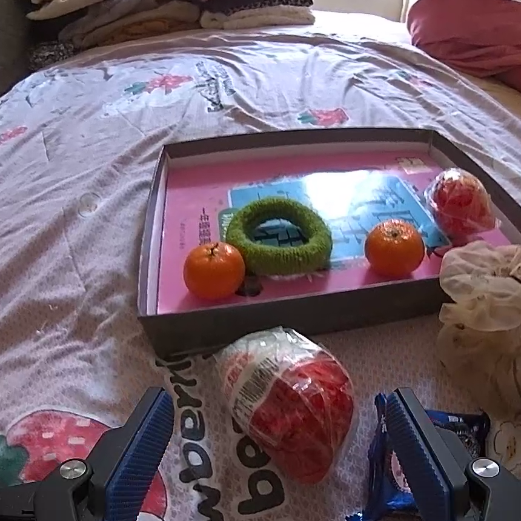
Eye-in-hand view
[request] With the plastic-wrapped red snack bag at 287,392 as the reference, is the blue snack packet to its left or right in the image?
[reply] right
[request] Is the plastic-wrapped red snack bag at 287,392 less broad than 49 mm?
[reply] no
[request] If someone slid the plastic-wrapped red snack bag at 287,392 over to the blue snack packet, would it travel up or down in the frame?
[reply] down
